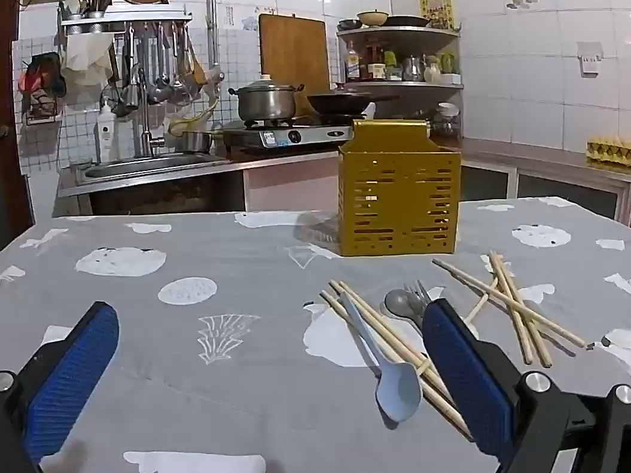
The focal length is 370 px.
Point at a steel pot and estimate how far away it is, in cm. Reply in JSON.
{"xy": [266, 100], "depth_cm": 147.0}
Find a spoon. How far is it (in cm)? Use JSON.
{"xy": [399, 388], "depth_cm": 21.0}
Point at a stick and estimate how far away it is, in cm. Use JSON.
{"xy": [475, 283], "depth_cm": 33.3}
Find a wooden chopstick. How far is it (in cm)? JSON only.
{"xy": [525, 342], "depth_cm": 23.0}
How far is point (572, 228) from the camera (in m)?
0.454
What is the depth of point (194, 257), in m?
0.456
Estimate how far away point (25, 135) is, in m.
1.338
